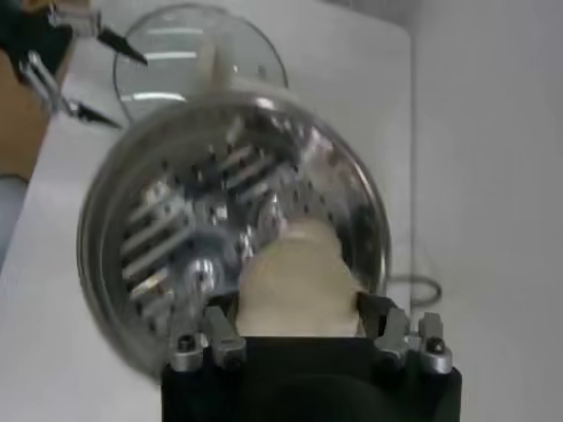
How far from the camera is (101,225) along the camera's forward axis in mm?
353

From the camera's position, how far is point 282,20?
2.296 feet

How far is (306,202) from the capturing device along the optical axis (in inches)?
17.80

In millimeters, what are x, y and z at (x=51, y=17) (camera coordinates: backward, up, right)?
(-404, 210, -250)

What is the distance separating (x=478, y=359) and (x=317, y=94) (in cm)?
48.2

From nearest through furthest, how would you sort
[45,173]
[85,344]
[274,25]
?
[85,344] → [45,173] → [274,25]

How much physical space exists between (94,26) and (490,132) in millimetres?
521

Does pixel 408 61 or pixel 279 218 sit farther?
pixel 408 61

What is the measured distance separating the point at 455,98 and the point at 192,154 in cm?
43.9

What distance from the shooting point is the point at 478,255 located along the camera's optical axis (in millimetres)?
496

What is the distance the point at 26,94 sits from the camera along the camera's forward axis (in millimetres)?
1282

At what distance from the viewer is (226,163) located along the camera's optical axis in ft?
1.445

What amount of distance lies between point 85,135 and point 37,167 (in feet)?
0.260

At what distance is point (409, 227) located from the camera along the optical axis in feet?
2.131

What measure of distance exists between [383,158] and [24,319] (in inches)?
23.47

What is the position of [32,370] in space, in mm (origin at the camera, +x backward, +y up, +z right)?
(-459, -198, -309)

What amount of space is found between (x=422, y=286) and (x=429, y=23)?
50.6 centimetres

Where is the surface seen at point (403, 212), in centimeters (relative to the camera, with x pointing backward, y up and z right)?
(-65.4, -0.3, 21.2)

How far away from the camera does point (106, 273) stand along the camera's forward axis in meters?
0.358

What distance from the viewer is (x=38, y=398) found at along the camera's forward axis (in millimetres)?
453

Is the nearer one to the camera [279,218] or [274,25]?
[279,218]

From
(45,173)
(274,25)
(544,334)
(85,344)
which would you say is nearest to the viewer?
(544,334)

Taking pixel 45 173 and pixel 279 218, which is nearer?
pixel 279 218
